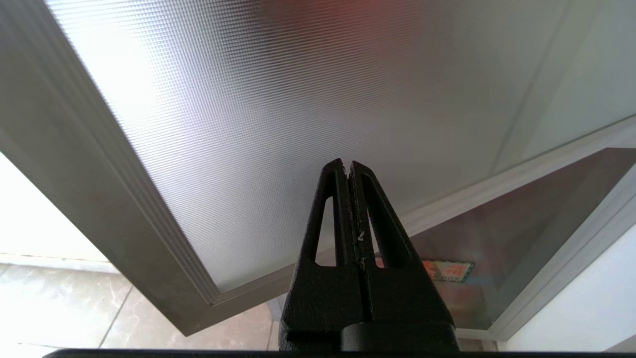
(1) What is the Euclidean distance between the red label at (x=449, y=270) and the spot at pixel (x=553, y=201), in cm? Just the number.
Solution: 25.6
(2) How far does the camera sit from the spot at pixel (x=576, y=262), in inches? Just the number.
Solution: 23.6
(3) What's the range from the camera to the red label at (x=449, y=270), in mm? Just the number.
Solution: 686
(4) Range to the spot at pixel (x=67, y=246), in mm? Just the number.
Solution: 1245
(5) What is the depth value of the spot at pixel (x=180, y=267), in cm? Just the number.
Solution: 17.2
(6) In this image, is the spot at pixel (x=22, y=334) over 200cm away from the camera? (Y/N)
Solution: N.
